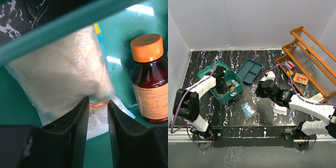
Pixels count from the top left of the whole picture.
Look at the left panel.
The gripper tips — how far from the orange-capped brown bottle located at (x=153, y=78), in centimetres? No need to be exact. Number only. 6
